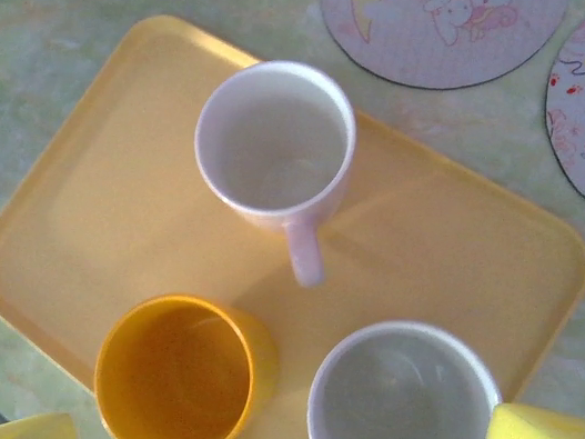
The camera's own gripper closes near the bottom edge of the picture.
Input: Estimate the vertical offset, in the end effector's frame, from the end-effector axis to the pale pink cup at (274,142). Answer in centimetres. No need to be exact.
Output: up 2 cm
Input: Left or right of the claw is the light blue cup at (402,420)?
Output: right
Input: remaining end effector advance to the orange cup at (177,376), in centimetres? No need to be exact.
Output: about 17 cm
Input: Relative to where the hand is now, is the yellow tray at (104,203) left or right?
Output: left
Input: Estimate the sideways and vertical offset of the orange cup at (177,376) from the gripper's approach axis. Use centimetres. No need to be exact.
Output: left 7 cm, down 12 cm
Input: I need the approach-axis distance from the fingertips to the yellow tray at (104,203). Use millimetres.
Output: about 255 mm
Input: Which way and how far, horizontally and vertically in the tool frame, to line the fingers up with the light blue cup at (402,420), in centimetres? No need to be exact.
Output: right 8 cm, down 13 cm
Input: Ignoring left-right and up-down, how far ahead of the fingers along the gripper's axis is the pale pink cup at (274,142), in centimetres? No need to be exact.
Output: about 22 cm
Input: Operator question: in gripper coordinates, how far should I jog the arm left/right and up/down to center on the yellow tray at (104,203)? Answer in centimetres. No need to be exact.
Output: left 13 cm, down 3 cm
